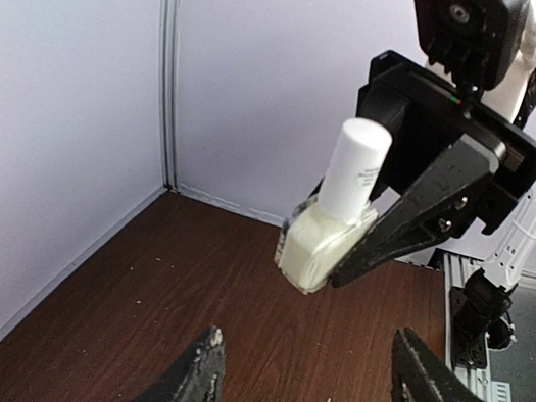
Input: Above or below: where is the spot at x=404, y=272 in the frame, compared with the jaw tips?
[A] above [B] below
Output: A
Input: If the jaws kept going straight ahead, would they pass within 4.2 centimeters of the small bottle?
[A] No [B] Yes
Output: B
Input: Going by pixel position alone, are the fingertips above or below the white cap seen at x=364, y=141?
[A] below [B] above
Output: A
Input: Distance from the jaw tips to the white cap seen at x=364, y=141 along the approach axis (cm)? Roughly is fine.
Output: 3 centimeters
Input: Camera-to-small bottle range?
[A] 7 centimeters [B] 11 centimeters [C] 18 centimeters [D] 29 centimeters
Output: B
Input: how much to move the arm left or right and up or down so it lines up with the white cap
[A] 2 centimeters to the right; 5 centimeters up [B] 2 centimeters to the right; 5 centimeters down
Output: A
